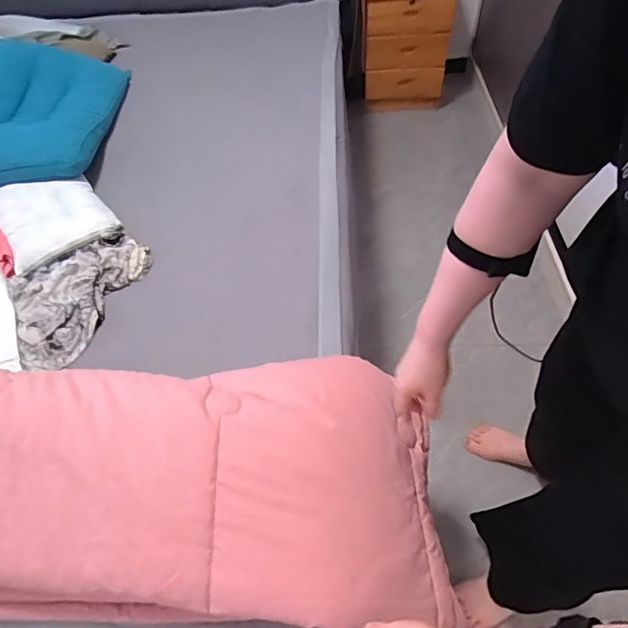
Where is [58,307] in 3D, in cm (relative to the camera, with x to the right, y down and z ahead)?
(-56.3, -1.5, 101.6)

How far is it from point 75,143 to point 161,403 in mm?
933

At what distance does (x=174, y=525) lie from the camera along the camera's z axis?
655 mm

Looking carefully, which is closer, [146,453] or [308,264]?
[146,453]

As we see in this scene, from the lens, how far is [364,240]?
6.115ft

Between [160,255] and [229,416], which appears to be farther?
[160,255]

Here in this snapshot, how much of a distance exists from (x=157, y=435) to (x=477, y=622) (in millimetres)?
876

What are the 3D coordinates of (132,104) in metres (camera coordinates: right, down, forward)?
(-0.627, -0.724, 1.560)

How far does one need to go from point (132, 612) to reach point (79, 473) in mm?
210

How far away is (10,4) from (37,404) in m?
1.872

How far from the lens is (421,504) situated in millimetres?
786

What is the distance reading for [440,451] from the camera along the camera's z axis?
1391 millimetres

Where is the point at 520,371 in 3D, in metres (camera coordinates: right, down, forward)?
(0.622, 0.170, 1.452)

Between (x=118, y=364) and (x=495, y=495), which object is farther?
(x=495, y=495)

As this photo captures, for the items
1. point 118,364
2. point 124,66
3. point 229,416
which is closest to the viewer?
point 229,416

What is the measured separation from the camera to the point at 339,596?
0.632m

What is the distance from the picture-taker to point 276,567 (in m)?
0.641

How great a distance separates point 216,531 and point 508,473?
89.9 cm

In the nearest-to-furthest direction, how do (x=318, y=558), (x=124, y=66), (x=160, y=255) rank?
1. (x=318, y=558)
2. (x=160, y=255)
3. (x=124, y=66)

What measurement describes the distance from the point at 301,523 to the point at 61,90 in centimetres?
144.5

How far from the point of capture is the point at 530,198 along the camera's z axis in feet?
1.424

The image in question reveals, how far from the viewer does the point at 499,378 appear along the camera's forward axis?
146.0cm

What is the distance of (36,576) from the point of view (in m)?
0.657
